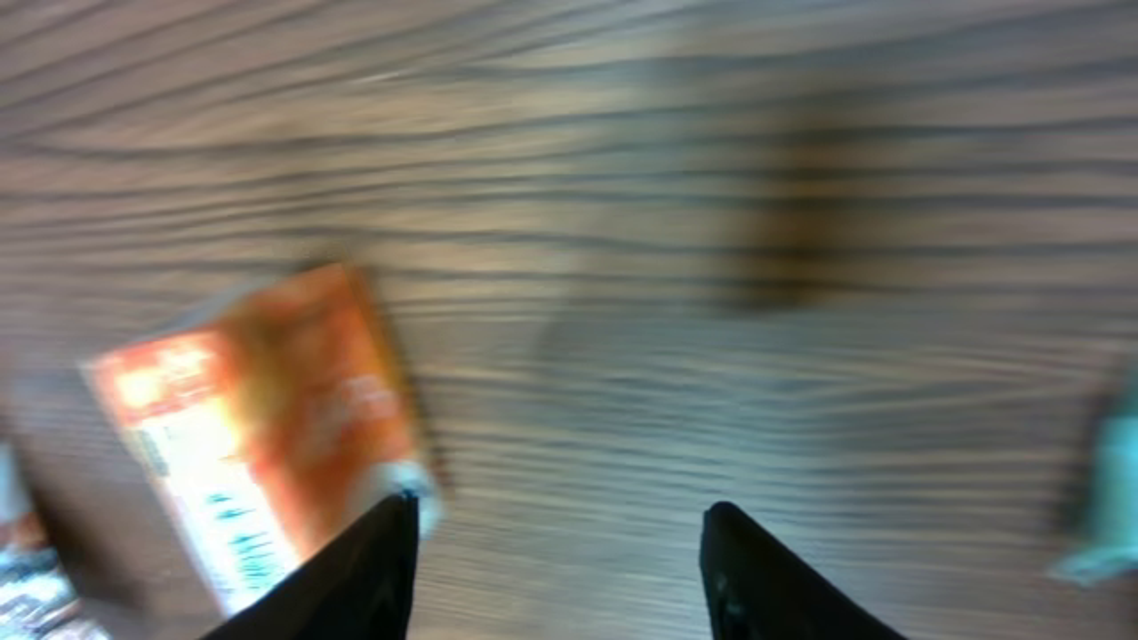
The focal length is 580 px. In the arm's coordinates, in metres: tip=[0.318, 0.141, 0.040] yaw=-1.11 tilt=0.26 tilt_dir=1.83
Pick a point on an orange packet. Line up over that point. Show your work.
Orange packet: pixel (258, 402)
Going straight down, the gripper lands at: (616, 390)
Gap right in the image ≈ -0.063 m
Gap up in the image ≈ 0.011 m (as if seen from straight overhead; perspective puts the point's pixel below the landing spot)
Image right, in the arm's axes = (cos(yaw), sin(yaw)) = (cos(-1.11), sin(-1.11)) = (0.445, -0.896)
Image up, in the arm's axes = (-sin(yaw), cos(yaw)) = (0.896, 0.445)
Move = gap right · image right + gap up · image up = -0.063 · (0.445, -0.896) + 0.011 · (0.896, 0.445) = (-0.018, 0.061) m
Goal = tip + move = (0.318, 0.141) + (-0.018, 0.061) = (0.300, 0.202) m
Distance to move = √((-0.018)² + 0.061²) = 0.064 m
Lined up before moving (within 0.02 m)? 0.064 ≥ 0.02, so no
